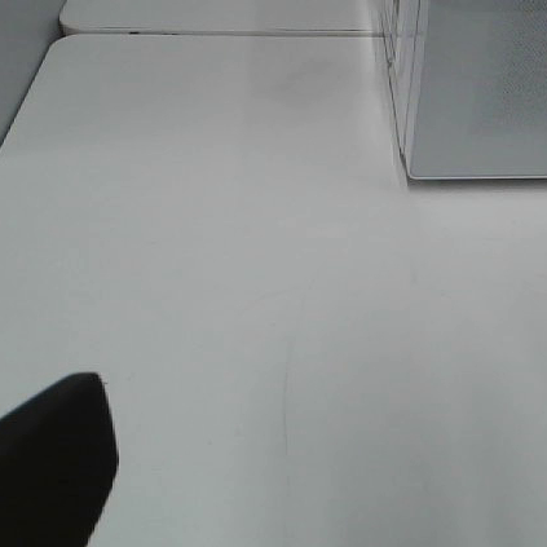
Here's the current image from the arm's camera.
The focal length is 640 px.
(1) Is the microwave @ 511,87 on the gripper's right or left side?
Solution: right
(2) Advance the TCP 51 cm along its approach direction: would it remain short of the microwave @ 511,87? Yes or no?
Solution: No.
